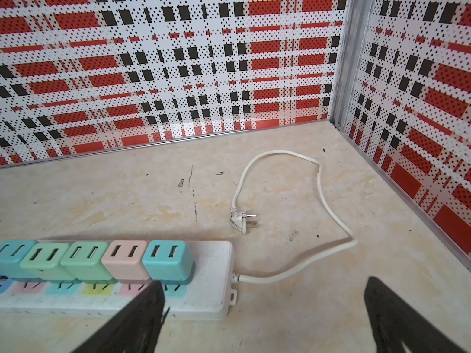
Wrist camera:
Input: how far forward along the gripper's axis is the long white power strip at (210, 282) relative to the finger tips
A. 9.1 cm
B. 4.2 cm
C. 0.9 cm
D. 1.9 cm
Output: A
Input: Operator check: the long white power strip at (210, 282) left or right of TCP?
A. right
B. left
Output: B
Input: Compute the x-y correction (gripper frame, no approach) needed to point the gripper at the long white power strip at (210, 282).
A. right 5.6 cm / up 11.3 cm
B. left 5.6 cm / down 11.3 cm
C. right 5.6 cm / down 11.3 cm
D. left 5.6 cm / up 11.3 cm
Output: B
